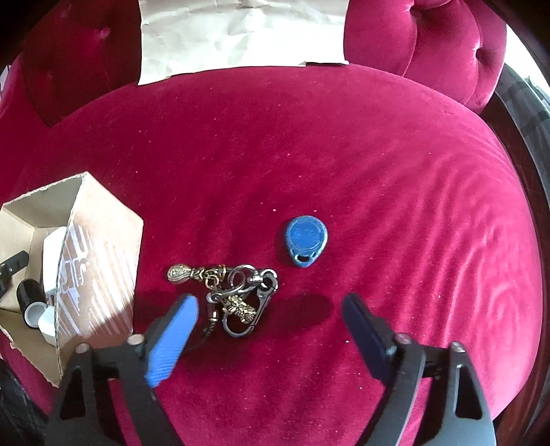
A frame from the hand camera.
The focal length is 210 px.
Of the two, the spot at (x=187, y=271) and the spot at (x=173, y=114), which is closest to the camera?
Closer: the spot at (x=187, y=271)

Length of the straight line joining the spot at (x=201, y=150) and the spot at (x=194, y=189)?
Around 1.5 inches, point to point.

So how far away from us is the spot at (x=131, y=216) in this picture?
Looks like 4.8 inches.

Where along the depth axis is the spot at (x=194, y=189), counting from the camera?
Roughly 5.7 inches from the viewpoint.

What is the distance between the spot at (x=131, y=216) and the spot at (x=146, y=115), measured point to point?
That's roughly 5.7 inches.

